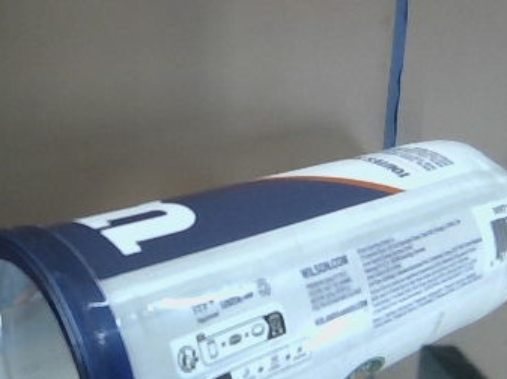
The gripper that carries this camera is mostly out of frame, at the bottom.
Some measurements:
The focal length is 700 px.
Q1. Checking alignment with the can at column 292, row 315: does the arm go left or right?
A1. Right.

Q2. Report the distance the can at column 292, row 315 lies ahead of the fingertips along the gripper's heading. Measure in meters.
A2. 0.026 meters.

